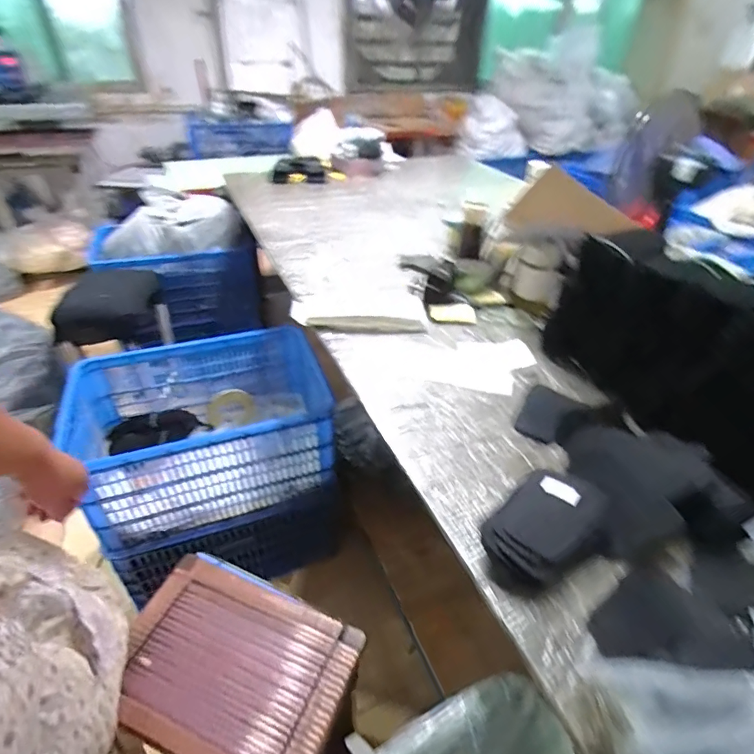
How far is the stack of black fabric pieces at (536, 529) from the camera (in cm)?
59.5
